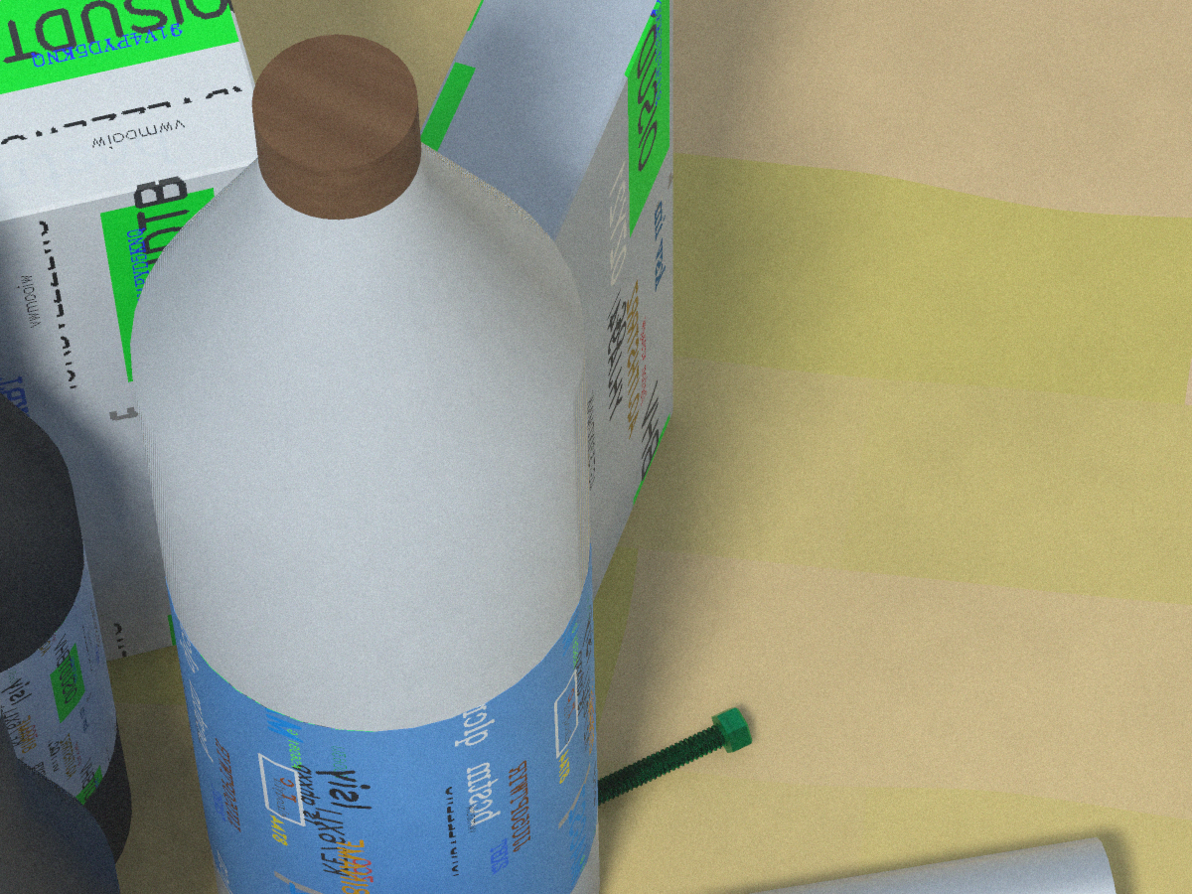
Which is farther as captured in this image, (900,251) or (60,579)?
(900,251)

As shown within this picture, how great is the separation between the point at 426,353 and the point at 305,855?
17.3 cm

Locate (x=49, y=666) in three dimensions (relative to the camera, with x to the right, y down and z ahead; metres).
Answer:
(-0.117, 0.047, 1.101)

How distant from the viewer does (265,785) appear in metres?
1.070

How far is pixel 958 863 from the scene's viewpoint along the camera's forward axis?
116.6 cm

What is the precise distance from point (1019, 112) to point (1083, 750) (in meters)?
0.184

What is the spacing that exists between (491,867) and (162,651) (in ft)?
0.509

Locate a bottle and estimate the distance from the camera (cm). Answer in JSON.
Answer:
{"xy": [374, 506], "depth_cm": 96.6}

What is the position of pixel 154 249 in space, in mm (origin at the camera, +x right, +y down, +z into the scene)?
(-93, -42, 1085)

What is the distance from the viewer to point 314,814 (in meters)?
1.070

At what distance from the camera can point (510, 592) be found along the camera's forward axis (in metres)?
1.009

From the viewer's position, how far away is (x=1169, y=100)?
4.281 ft

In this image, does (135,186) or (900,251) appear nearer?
(135,186)

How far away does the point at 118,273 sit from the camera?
42.87 inches

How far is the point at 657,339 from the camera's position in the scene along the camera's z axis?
1210 millimetres

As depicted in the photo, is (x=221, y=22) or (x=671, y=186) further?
(x=671, y=186)

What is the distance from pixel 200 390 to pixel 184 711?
259mm

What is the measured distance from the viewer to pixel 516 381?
970 mm
